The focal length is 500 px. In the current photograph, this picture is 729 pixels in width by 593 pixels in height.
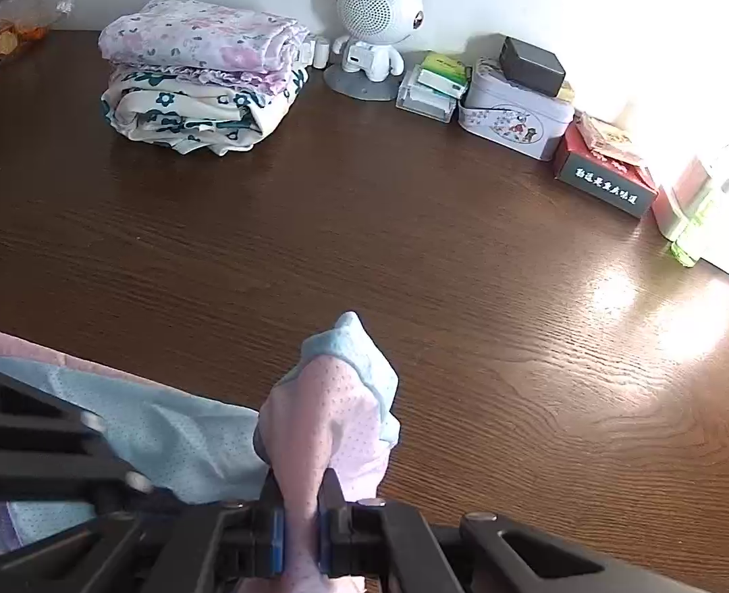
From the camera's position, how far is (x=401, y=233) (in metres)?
0.366

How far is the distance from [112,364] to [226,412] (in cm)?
7.2

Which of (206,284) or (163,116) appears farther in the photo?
(163,116)

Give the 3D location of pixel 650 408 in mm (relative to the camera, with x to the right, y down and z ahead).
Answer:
(207, 73, 314)

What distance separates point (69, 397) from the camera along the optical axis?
22.6cm

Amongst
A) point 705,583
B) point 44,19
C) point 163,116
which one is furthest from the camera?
point 44,19

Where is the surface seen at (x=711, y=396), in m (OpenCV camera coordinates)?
(0.290, 0.070, 0.338)

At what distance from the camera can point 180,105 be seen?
1.123ft

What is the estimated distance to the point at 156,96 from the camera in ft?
1.104

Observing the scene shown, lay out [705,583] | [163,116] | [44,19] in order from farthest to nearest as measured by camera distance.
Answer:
[44,19], [163,116], [705,583]

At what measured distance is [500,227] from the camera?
39.8 cm

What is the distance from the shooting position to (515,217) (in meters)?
0.411

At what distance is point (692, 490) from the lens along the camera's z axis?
0.912 feet

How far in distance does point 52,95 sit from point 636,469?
606mm

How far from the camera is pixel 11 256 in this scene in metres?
0.283

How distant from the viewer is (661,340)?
36.2cm

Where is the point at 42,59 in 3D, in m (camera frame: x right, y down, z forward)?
(-0.377, -0.308, 0.476)

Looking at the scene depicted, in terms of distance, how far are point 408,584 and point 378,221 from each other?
317 millimetres

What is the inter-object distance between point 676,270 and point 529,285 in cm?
20.3

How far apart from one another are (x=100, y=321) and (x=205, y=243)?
8.9cm

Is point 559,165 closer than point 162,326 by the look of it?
No

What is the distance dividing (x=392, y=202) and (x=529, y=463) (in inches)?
8.52

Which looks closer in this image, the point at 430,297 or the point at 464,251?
the point at 430,297
